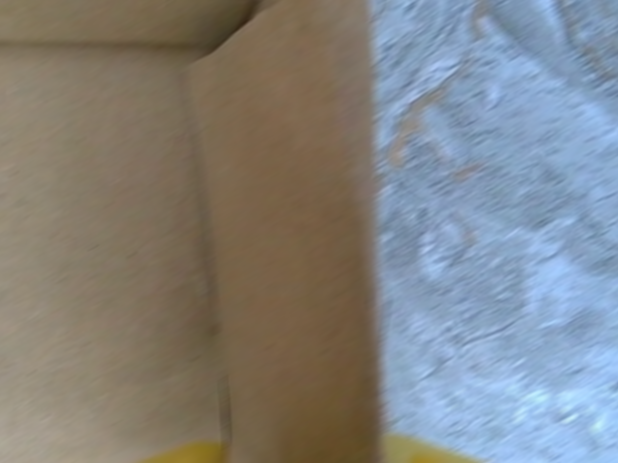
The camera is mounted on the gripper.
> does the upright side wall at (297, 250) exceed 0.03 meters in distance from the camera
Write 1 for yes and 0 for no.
1
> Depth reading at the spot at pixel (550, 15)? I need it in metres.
0.133 meters
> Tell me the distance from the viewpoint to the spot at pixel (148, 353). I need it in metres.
0.113 meters
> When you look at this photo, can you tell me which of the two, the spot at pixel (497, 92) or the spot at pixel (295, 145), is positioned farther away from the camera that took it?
the spot at pixel (497, 92)
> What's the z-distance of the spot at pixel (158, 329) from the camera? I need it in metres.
0.113 meters
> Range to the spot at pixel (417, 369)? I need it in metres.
0.129 meters
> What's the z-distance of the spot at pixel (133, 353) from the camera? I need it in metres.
0.112 meters
